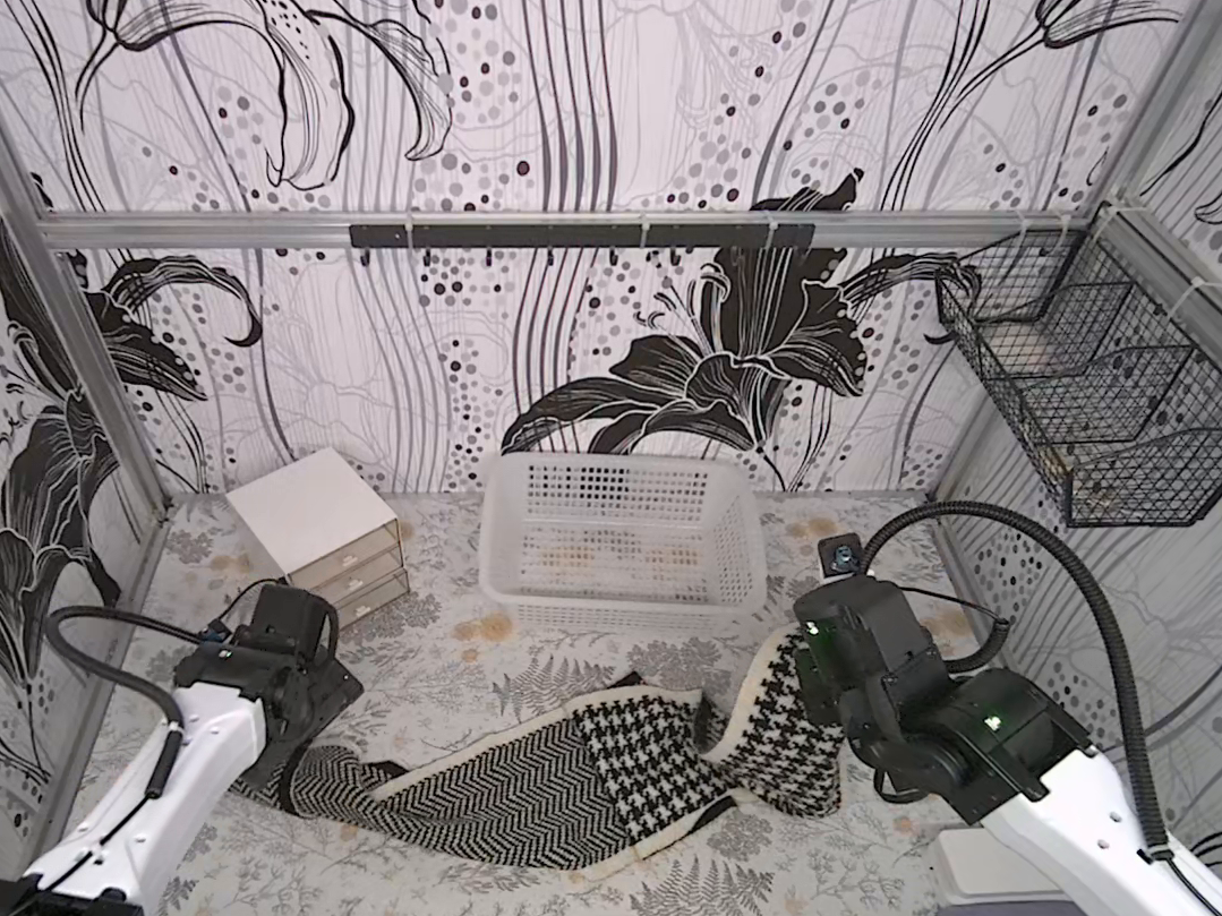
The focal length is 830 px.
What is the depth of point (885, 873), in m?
0.876
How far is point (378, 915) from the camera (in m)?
0.859
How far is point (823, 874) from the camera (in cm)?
87.6
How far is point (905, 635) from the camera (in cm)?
52.8
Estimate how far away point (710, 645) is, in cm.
106.7
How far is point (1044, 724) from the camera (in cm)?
48.0
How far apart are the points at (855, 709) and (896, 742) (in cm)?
4.5
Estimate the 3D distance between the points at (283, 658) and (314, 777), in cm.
32.7
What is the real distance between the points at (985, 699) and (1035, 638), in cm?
70.7
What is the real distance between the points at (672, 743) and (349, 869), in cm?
38.3
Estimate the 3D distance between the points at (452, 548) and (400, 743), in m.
0.313
